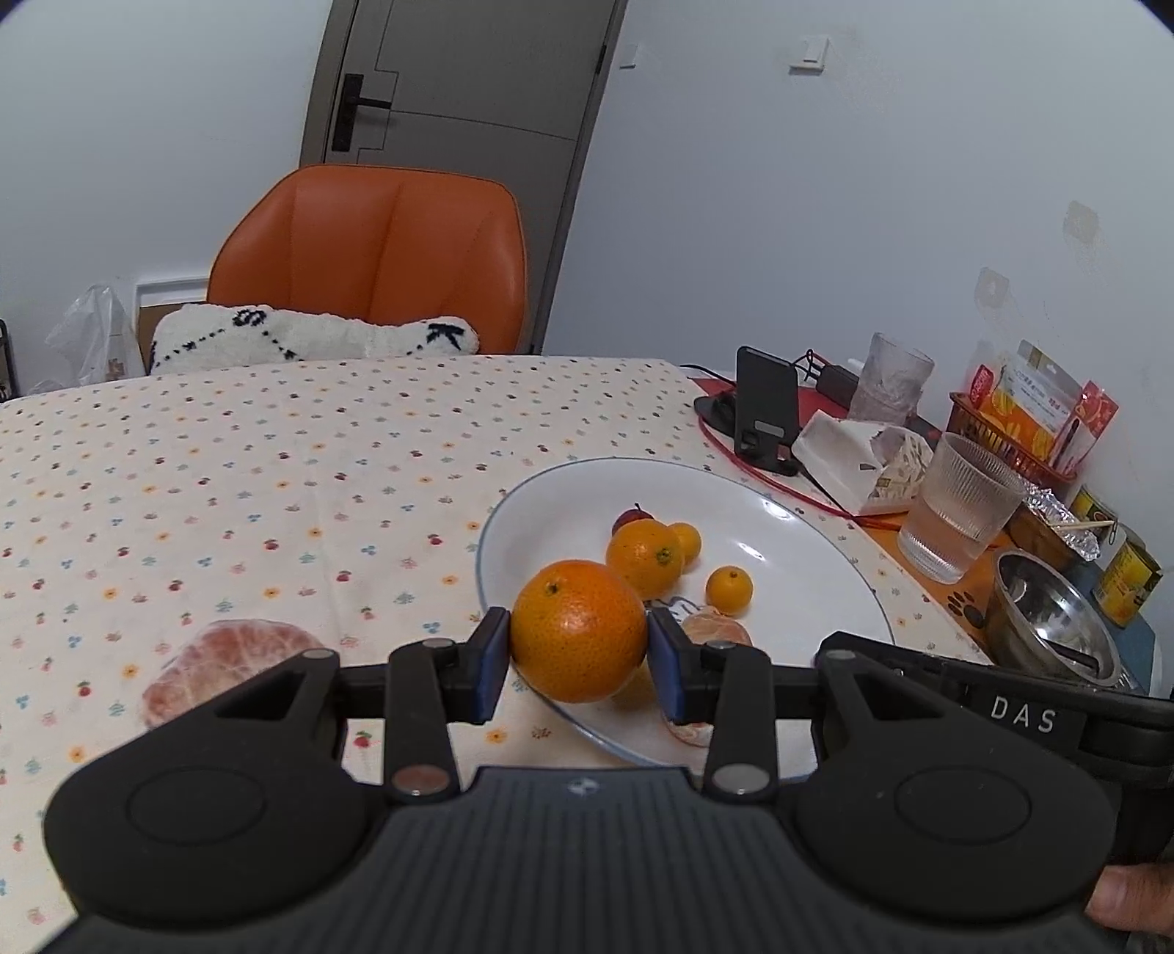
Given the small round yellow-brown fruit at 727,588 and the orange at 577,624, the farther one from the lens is the small round yellow-brown fruit.
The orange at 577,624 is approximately 4 cm in width.
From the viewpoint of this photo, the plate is 29 cm away.
